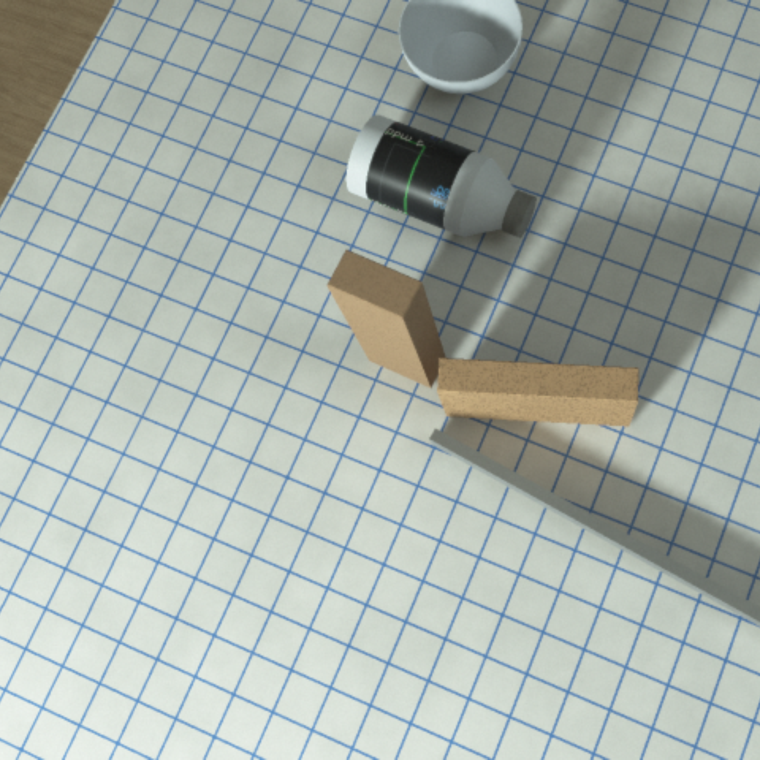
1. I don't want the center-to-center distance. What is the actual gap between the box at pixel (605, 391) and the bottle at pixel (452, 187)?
4.0 inches
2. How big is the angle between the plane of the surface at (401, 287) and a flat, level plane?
0 deg
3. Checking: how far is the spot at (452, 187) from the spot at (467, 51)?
5.7 inches
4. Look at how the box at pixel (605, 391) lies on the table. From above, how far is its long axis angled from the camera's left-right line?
5 deg
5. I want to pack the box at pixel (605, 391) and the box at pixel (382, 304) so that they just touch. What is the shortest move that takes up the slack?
0.4 inches
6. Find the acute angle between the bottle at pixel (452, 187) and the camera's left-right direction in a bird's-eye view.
26 deg
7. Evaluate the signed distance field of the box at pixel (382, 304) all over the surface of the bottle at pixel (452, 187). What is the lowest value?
3.0 inches
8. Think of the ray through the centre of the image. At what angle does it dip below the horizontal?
73 deg
